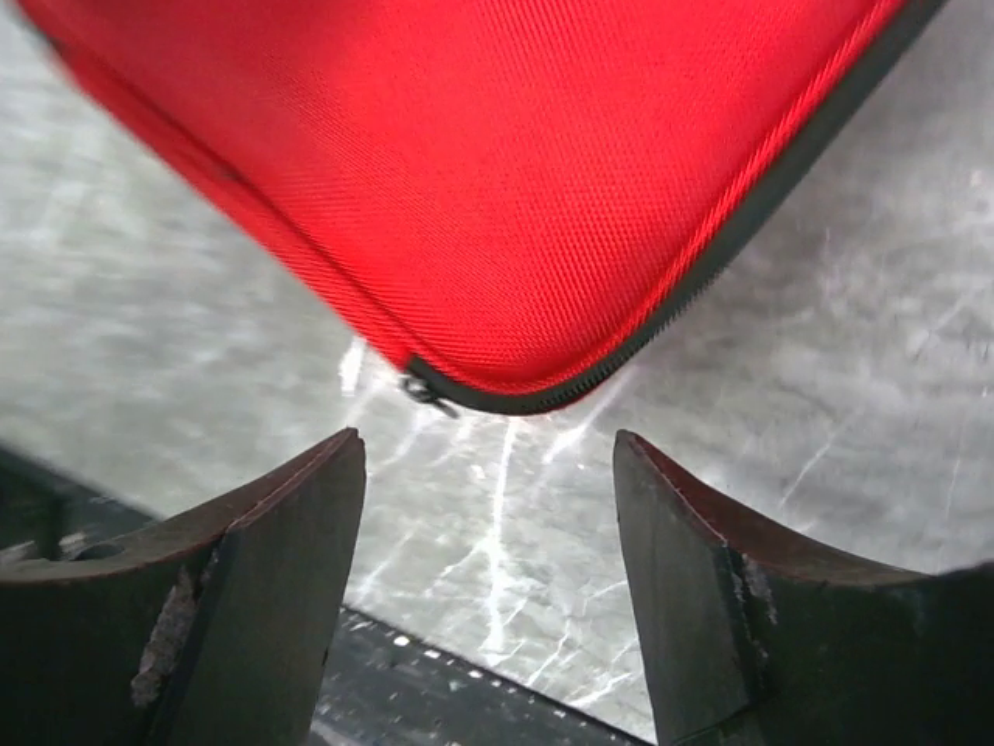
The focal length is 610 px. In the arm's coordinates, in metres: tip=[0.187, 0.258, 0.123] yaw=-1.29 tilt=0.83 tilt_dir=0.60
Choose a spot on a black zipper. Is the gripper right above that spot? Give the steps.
Black zipper: pixel (426, 384)
Going straight down, the gripper lands at: (583, 389)
Offset right in the picture ≈ -0.025 m
Offset up in the picture ≈ 0.011 m
Picture right, in the arm's axes = (cos(yaw), sin(yaw)) = (cos(-1.29), sin(-1.29)) = (0.277, -0.961)
Picture up, in the arm's axes = (-sin(yaw), cos(yaw)) = (0.961, 0.277)
Move = offset right × picture right + offset up × picture up = -0.025 × (0.277, -0.961) + 0.011 × (0.961, 0.277) = (0.004, 0.027) m
Goal = tip + move = (0.187, 0.258) + (0.004, 0.027) = (0.191, 0.285) m
Length of the move = √(0.004² + 0.027²) = 0.027 m
Lined up (within 0.02 m)? 0.027 ≥ 0.02, so no
